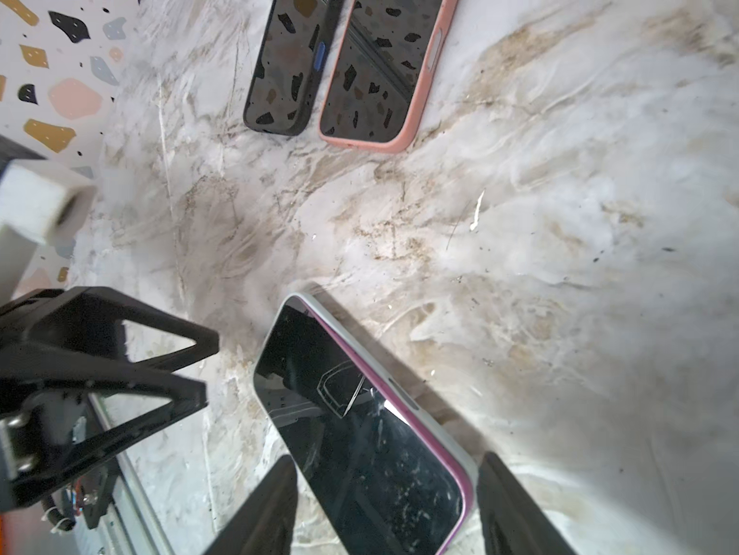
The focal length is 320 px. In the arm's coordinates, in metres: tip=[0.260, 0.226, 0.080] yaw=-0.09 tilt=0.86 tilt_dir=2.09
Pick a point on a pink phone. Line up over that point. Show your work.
Pink phone: pixel (396, 31)
Where the gripper would land: (465, 429)
Gap right in the image: about -0.022 m
Gap up in the image: about 0.202 m
Image right, in the arm's axes = (cos(yaw), sin(yaw)) = (cos(-0.09), sin(-0.09)) = (0.996, -0.090)
Image up, in the arm's axes = (-sin(yaw), cos(yaw)) = (0.090, 0.996)
Move = gap right * image right + gap up * image up = -0.022 * (0.996, -0.090) + 0.202 * (0.090, 0.996) = (-0.004, 0.203) m
New position = tip + move = (0.260, 0.226) + (-0.004, 0.203) = (0.256, 0.429) m
Length of the move = sqrt((-0.004)^2 + 0.203^2) = 0.203 m
Lined up before the move (within 0.02 m)? 0.203 >= 0.02, so no
